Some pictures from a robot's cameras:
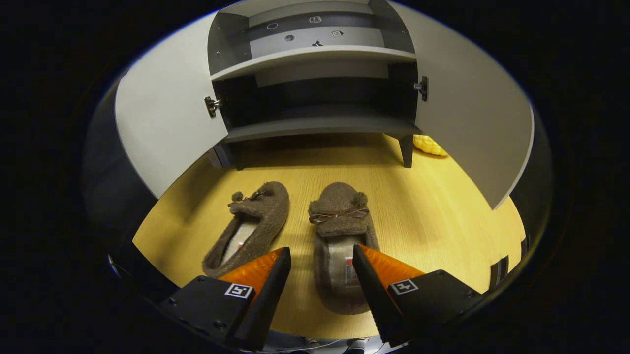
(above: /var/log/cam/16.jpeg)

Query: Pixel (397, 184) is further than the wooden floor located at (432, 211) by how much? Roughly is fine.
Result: 3 inches
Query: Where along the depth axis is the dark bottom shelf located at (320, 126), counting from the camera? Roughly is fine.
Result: 11 inches
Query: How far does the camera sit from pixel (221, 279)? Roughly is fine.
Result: 3 inches
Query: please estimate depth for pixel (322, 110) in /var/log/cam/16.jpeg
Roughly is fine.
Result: 15 inches
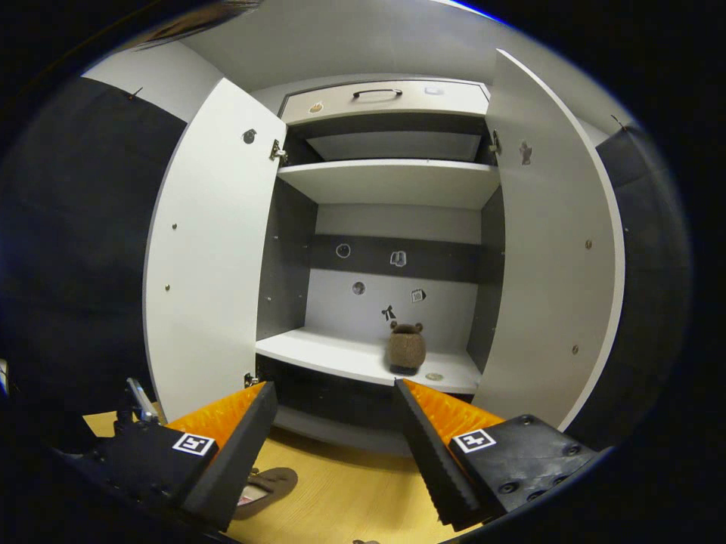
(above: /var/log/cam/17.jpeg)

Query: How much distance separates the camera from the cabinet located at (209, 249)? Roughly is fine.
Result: 13 inches
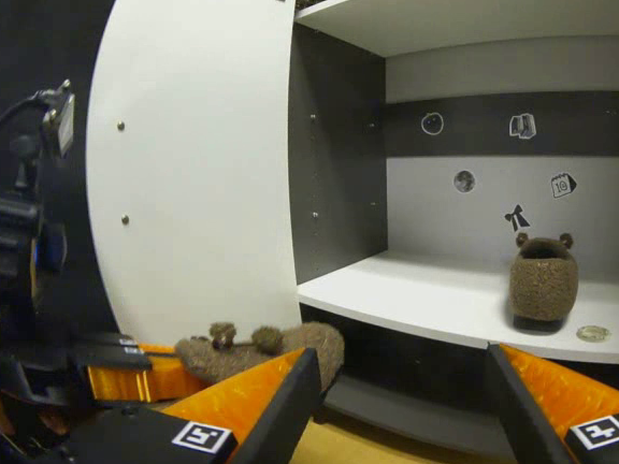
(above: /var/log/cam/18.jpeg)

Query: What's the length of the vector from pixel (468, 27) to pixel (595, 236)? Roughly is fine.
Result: 17 inches
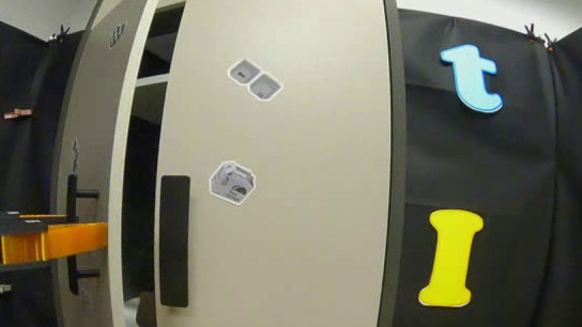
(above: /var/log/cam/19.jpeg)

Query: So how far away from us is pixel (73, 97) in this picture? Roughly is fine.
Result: 18 inches
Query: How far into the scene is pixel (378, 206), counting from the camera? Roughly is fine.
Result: 14 inches
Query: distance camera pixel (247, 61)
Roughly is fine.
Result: 15 inches
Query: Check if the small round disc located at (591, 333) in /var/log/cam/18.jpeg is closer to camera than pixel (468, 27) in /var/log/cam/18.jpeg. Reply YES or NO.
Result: YES
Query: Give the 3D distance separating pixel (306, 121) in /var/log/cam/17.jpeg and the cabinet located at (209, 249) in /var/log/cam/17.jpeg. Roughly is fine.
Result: 17 inches
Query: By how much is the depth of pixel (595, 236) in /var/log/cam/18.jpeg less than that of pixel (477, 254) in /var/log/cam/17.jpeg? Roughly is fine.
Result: 9 inches
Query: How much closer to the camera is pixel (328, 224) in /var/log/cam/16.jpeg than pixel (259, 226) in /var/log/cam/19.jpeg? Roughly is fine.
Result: 7 inches
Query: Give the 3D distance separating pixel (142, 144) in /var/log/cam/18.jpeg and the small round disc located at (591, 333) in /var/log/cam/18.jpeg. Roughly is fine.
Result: 20 inches
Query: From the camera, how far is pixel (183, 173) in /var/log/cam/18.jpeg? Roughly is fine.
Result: 14 inches
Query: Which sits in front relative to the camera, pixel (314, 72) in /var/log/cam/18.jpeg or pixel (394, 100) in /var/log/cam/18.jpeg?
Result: Pixel (314, 72) in /var/log/cam/18.jpeg
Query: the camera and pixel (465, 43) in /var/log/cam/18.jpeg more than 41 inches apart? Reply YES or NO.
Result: NO
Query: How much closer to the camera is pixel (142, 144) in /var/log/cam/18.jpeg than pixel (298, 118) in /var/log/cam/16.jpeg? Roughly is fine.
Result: 2 inches
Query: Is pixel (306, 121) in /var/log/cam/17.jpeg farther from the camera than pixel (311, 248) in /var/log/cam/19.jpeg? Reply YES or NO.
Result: YES
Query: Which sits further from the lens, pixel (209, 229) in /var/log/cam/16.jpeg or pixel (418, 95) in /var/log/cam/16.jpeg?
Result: Pixel (209, 229) in /var/log/cam/16.jpeg
